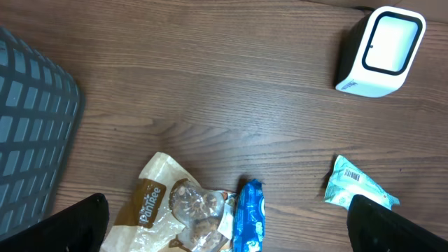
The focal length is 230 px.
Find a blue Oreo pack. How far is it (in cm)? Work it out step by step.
Location: (249, 215)
Opposite edges: (235, 215), (264, 215)
Apparent size = 264 - 235 = 29 px
True size ~ 4.5 cm
Distance = focal length * true size / apparent size = 230 * 4.5 / 29 = 35.7 cm
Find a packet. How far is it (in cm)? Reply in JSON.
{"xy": [175, 218], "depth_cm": 34.9}
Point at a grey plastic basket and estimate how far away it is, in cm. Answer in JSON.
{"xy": [40, 95], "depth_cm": 26.8}
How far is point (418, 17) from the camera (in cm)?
33.3
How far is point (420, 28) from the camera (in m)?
0.334
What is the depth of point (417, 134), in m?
0.417
